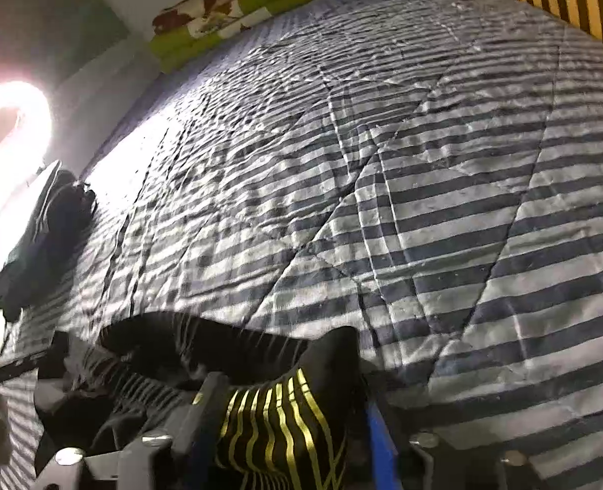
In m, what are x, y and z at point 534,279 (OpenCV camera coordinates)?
(0.108, 0.011, 0.114)

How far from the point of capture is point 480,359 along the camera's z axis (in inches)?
4.26

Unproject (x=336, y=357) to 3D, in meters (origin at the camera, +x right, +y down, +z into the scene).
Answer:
(0.014, 0.042, 0.111)

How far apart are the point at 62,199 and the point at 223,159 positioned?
1.261ft

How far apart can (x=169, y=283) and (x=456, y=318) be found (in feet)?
0.683

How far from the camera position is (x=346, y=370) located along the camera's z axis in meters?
0.107

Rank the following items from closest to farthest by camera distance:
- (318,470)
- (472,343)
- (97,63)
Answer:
(318,470)
(472,343)
(97,63)

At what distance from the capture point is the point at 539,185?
13.6 centimetres

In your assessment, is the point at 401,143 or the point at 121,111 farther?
the point at 121,111

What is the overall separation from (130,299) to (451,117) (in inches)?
12.11

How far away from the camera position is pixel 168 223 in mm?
291

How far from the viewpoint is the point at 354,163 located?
0.208 m

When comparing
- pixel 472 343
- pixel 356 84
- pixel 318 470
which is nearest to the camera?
pixel 318 470

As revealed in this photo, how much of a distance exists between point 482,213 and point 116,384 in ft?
0.822

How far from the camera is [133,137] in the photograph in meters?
0.663

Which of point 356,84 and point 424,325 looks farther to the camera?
point 356,84

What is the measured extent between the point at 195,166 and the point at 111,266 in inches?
5.97

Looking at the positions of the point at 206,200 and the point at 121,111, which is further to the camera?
the point at 121,111

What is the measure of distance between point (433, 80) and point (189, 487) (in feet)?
0.988

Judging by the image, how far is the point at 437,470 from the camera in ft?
0.177

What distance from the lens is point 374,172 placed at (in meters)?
0.195

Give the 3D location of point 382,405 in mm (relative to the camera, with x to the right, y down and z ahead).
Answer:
(26, 49, 85)

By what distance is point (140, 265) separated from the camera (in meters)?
0.274
